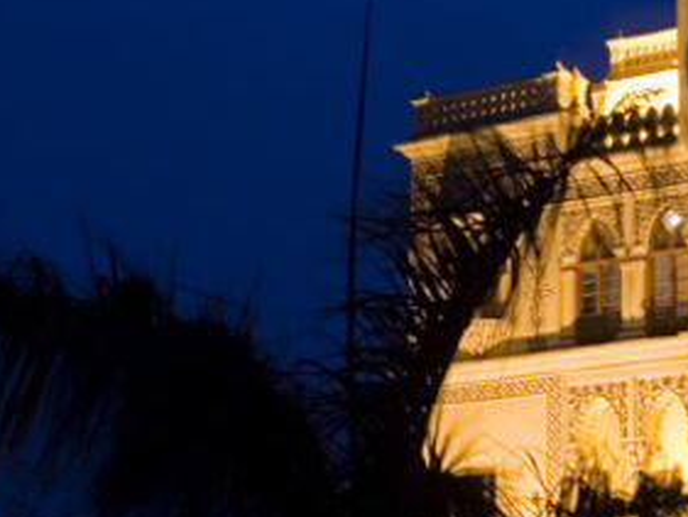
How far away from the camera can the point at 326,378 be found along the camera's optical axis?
12.3 m

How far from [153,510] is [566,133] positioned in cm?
2113

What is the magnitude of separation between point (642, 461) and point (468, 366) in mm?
3058

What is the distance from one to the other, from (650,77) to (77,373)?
2271 centimetres

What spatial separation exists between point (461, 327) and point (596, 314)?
751 inches

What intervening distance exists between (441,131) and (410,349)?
20.8 meters

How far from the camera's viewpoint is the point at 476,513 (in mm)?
12501

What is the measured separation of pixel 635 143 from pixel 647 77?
219 cm

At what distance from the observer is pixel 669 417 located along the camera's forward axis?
100 ft

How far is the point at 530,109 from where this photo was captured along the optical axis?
3221cm

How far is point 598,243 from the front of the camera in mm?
31411

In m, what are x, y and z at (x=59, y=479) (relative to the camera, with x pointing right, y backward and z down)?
(-1.26, -11.00, 0.98)

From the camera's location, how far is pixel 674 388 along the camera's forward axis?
29.9m

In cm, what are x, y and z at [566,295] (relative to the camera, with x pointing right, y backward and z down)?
(282, -3148, 47)

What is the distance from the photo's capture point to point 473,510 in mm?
12494

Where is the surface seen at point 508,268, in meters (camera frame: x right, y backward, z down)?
(0.88, -13.38, 0.05)

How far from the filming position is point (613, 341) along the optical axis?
101 feet

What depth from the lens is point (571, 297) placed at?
103 ft
